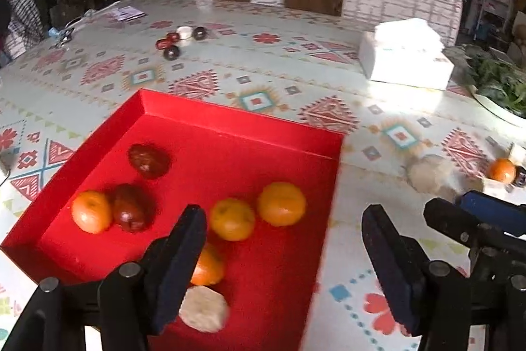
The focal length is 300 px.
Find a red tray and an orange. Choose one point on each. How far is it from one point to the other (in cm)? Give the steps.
Red tray: pixel (223, 151), depth ~ 29.5 cm
Orange: pixel (282, 203), depth ~ 21.8 cm
Difference in the image plane ~ 6.9 cm
Depth difference = 29.5 - 21.8 = 7.7 cm
Total distance = sqrt(difference in the image plane**2 + depth difference**2) = sqrt(6.9**2 + 7.7**2) = 10.3 cm
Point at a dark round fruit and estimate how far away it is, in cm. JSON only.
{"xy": [523, 177], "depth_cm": 27.3}
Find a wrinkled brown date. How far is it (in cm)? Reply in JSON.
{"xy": [150, 162], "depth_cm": 24.6}
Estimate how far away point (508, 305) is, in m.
0.05
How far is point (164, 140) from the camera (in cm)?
29.8
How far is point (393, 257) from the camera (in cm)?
8.1
